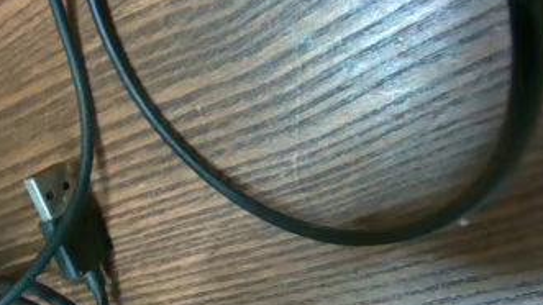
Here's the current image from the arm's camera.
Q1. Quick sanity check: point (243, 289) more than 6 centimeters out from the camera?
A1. Yes

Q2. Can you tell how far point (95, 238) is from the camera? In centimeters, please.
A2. 14.5 centimeters

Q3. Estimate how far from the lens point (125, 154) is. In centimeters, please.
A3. 14.0 centimeters

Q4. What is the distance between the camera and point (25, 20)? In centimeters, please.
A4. 14.3 centimeters

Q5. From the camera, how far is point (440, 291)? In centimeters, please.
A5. 11.9 centimeters

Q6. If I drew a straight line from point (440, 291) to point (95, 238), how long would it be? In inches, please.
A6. 3.5 inches

